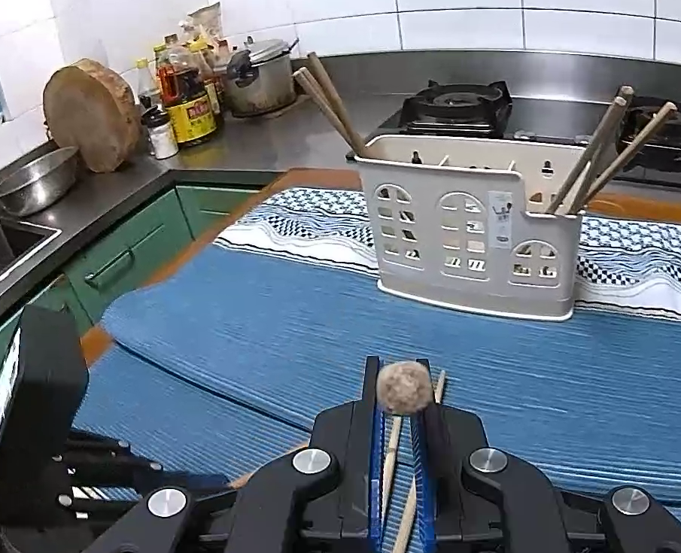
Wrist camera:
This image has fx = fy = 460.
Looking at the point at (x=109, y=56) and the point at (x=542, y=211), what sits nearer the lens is the point at (x=542, y=211).
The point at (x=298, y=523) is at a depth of 0.070 metres.
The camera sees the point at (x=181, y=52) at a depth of 1.032 metres.
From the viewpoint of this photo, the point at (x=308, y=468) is 0.080 metres away.
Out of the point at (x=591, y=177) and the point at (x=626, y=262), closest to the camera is the point at (x=591, y=177).
